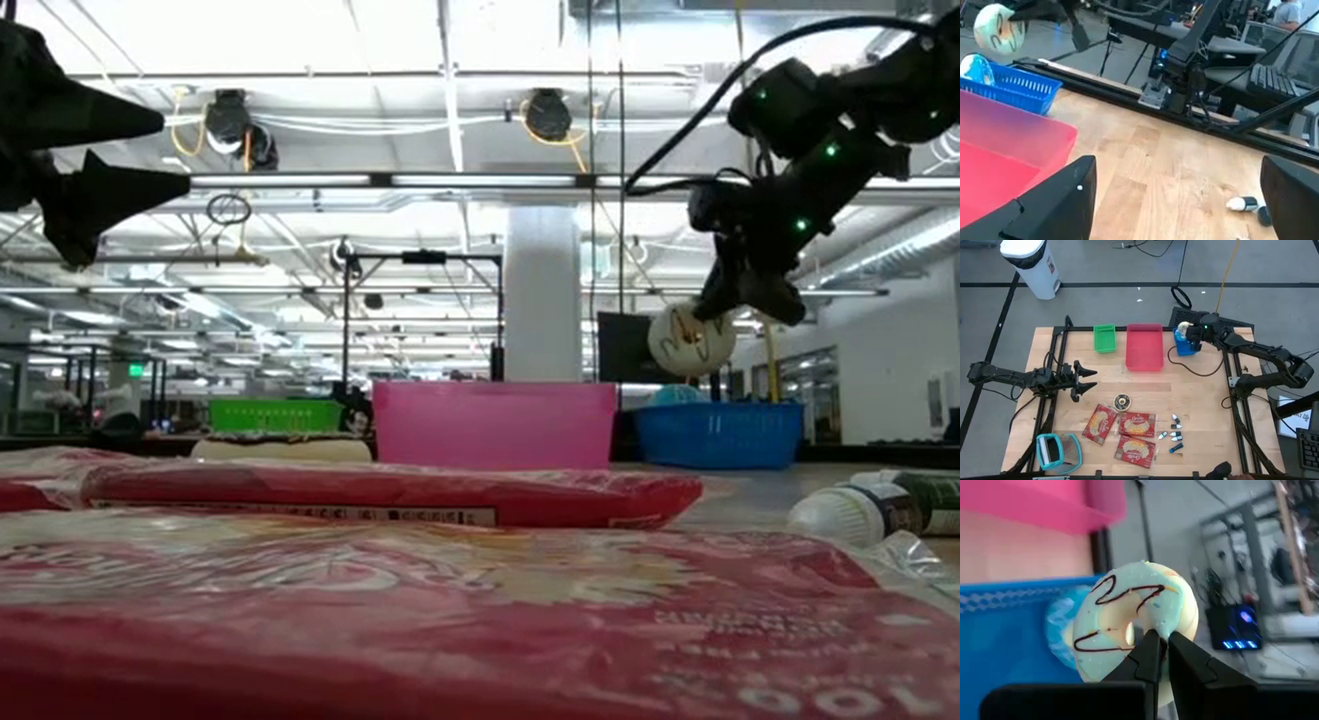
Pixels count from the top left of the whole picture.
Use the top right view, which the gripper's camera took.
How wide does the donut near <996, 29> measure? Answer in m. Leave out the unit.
0.072
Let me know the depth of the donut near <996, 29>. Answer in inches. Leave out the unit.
19.8
